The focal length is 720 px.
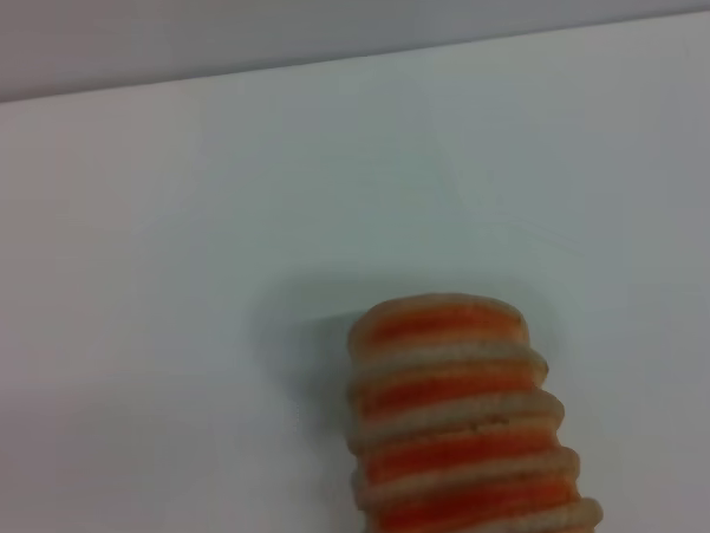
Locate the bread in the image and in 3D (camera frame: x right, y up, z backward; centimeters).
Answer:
[457, 429], at (3.1, -4.9, -21.7)

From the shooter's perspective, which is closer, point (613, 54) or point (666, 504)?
point (666, 504)

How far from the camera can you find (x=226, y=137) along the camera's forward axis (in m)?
0.324

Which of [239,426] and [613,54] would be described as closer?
[239,426]

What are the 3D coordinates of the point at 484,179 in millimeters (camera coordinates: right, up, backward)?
(56, 38, -312)

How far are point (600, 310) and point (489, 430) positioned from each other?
0.095 metres

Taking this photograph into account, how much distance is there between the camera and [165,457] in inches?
10.44

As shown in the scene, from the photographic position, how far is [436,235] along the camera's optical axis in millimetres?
300

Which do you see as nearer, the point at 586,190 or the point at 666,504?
the point at 666,504

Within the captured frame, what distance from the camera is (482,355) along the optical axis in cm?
22.9

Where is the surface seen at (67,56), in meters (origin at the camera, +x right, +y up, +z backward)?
(-0.122, 0.090, -0.309)

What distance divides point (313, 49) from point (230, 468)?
0.612 ft

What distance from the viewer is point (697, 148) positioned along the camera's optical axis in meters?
0.317

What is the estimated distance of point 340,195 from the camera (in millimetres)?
310

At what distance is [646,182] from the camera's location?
1.017ft

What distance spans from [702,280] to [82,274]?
0.250 meters

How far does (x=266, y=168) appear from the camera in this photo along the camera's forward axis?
0.317 meters

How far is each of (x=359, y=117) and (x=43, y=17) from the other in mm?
136
